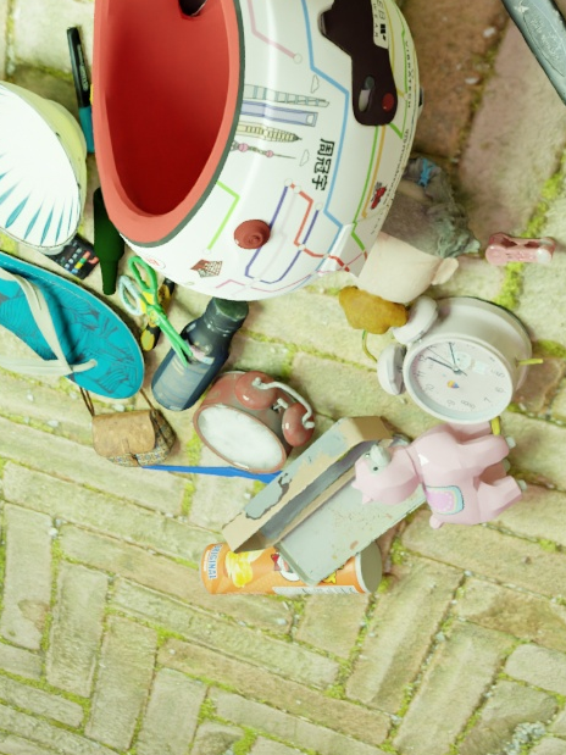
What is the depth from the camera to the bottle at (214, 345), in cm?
115.6
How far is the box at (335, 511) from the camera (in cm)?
118.5
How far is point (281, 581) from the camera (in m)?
1.285
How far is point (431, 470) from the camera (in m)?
1.065
